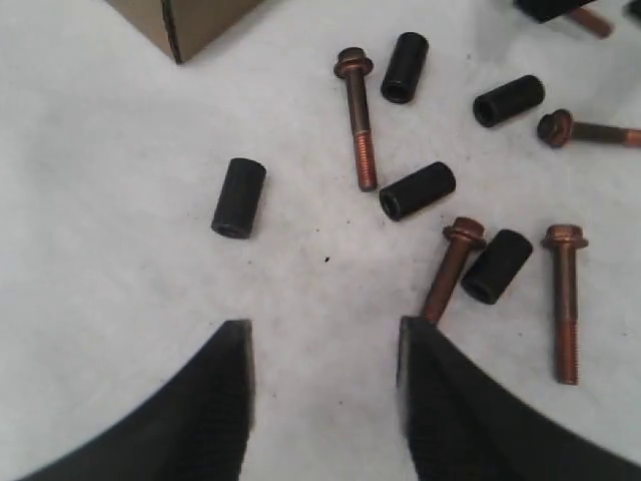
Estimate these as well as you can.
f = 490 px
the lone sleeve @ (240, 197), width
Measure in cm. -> roughly 1.7 cm
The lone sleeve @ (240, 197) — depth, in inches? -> The camera is 8.3 in from the lone sleeve @ (240, 197).
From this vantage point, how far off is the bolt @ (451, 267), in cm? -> Approximately 22.1 cm.
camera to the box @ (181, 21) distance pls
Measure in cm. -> 22.2 cm from the camera.
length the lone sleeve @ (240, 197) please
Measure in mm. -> close to 35 mm
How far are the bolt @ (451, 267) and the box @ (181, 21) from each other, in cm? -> Straight line: 16.2 cm.
